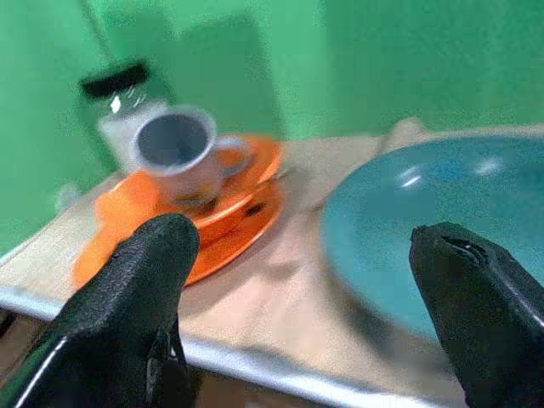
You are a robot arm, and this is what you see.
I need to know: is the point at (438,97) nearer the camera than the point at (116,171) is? Yes
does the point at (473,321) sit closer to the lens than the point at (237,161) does Yes
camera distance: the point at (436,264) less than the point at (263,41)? Yes
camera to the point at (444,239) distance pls 3.3 in
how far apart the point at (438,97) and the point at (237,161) 9.5 in
